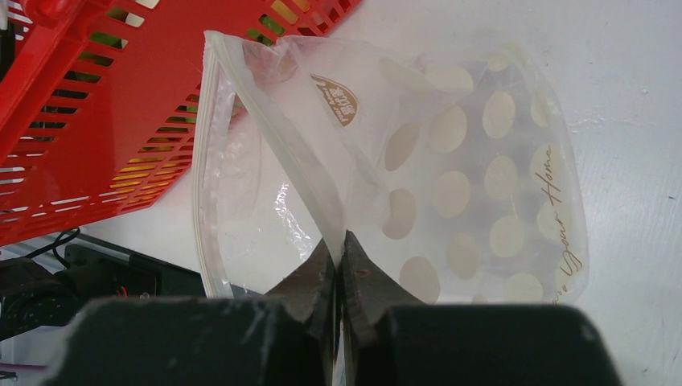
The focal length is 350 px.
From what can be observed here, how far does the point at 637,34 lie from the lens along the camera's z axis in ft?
0.857

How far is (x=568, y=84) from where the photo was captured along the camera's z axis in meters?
0.280

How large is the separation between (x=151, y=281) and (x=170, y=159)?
209 millimetres

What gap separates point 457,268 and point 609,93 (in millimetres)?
190

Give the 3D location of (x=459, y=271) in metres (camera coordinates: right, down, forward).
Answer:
(0.116, 0.075, 0.319)

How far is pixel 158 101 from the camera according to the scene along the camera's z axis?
0.275 metres

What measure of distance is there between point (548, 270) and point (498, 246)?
4.5 cm

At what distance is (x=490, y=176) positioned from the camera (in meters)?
0.312

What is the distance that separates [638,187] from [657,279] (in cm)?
7.4

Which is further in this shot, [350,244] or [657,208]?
[657,208]

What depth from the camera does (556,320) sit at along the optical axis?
0.102ft

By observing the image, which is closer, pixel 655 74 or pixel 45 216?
pixel 655 74

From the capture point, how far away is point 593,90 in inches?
10.78

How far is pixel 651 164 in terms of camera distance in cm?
26.4

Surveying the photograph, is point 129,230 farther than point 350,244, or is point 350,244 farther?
point 129,230

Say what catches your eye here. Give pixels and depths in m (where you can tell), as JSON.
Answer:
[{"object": "zipper", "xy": [202, 153]}, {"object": "zip-top bag", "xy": [459, 185], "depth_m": 0.322}]

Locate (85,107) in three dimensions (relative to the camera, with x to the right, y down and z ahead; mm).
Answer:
(-165, -55, 228)

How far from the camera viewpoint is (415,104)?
1.071 ft
